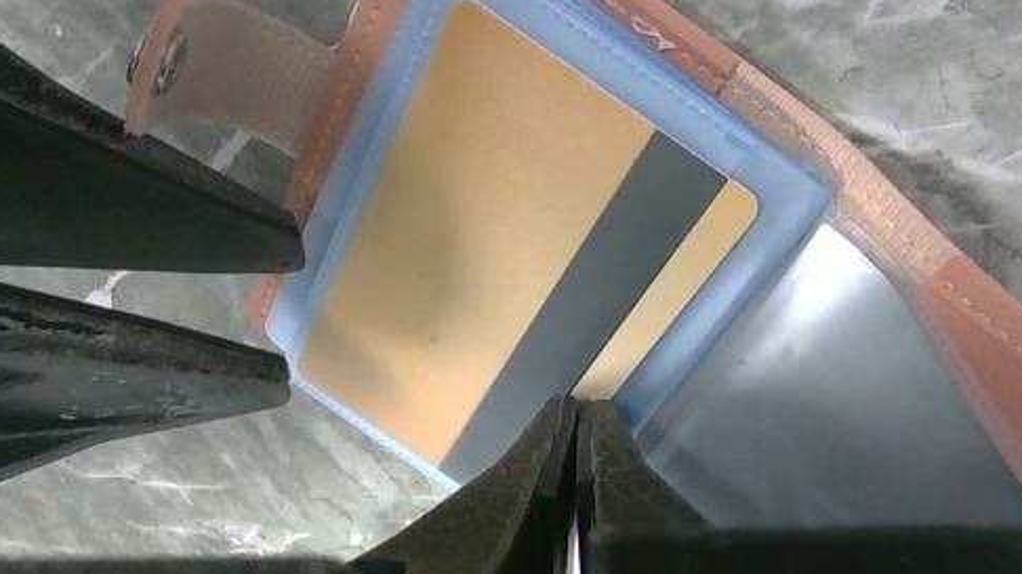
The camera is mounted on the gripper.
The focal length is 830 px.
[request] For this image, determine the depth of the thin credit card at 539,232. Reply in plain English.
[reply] Its depth is about 13.5 cm.
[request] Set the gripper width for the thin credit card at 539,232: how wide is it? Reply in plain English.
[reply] About 5.3 cm, judging by the image.
